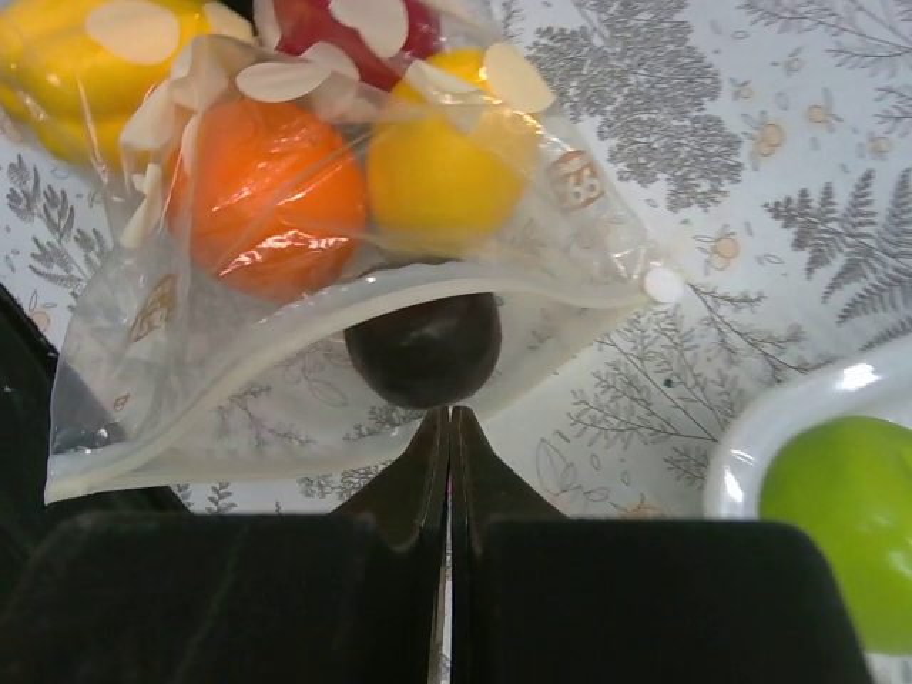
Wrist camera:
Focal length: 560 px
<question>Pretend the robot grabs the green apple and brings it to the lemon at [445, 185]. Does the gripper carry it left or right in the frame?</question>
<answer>left</answer>
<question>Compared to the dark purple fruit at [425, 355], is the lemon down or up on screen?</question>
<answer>up</answer>
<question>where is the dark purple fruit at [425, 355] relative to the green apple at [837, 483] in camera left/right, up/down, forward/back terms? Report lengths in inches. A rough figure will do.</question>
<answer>left by 5, then up by 1, then forward by 2</answer>
